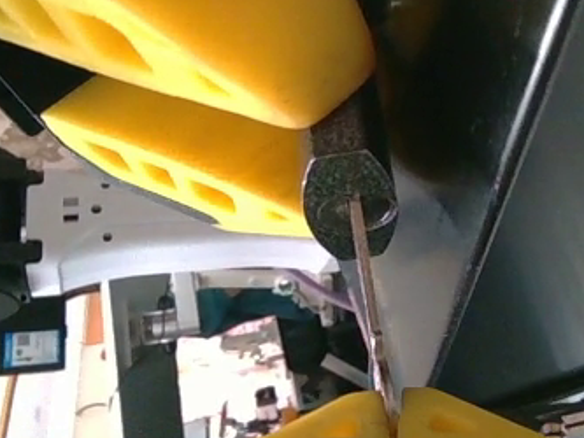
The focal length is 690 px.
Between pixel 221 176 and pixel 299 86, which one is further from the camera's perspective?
pixel 221 176

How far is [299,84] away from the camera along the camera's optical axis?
8.3 centimetres

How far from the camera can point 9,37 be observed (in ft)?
0.344

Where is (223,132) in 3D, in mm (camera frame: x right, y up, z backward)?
(-12, 15, -121)

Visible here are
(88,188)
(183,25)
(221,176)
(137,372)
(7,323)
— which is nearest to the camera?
(183,25)

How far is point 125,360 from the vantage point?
3.335 feet

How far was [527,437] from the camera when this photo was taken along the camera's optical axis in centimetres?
7.5

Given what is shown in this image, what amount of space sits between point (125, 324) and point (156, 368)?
0.078 m

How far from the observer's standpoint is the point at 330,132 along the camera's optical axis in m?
0.085

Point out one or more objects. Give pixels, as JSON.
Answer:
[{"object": "key", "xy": [365, 300]}]

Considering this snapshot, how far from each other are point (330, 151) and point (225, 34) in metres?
0.019

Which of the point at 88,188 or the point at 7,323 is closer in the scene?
the point at 88,188

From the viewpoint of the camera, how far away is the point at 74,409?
4021 millimetres

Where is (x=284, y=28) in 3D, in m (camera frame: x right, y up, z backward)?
(-0.001, 0.023, -0.082)

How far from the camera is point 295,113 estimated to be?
0.276ft

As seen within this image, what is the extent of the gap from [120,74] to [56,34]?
0.011m

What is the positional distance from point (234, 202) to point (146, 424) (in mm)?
947

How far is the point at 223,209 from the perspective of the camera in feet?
0.435
